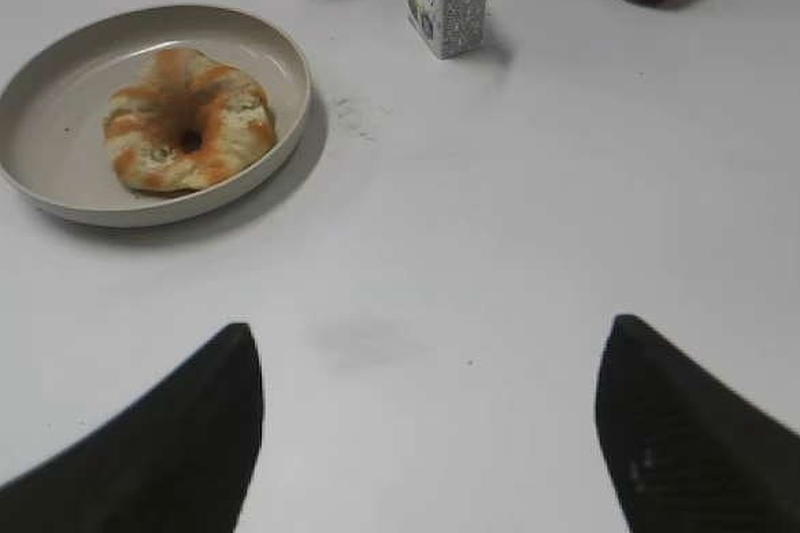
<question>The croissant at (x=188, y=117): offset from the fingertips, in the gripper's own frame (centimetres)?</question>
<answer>Move 15.7 cm left, 4.2 cm down and 34.7 cm forward.</answer>
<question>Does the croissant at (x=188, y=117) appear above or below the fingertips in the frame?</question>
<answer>The croissant at (x=188, y=117) appears above the fingertips in the frame.</answer>
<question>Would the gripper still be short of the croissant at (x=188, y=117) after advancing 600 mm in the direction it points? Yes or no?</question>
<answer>no</answer>
